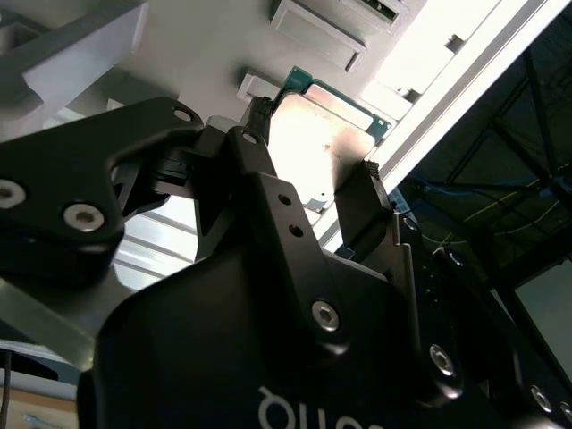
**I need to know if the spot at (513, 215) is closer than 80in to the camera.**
yes

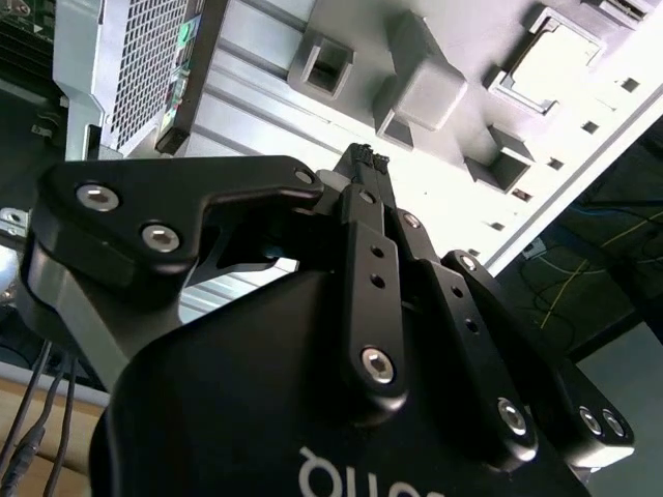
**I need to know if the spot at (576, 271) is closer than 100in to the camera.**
yes

